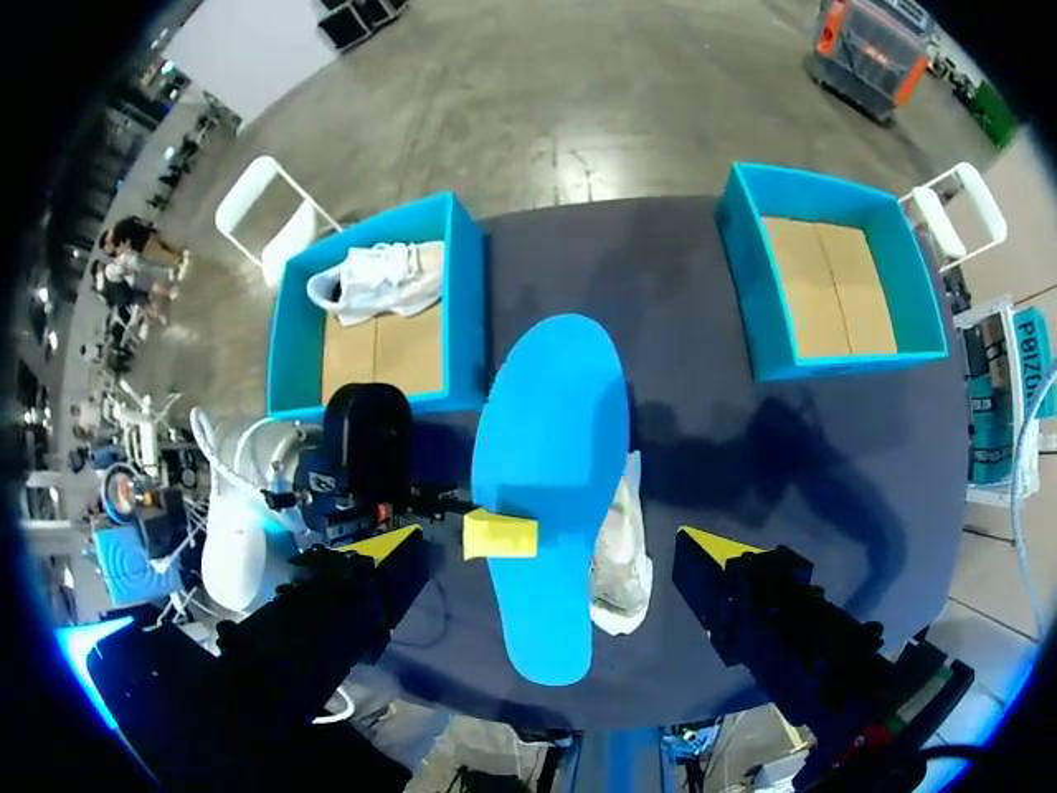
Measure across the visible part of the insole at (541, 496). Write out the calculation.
True size ≈ 7.9 cm
Opposite edges: (472, 484), (608, 508)
Apparent size = sqrt((608 - 472)^2 + (508 - 484)^2) = 138 px
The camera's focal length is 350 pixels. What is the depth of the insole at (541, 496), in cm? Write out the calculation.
Depth = focal length * true size / apparent size = 350 * 7.9 / 138 = 20.0 cm
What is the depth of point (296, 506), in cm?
19.7
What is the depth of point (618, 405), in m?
0.193
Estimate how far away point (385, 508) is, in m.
0.187
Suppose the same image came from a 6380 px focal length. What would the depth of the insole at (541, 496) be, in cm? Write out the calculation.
Depth = focal length * true size / apparent size = 6380 * 7.9 / 138 = 365.2 cm
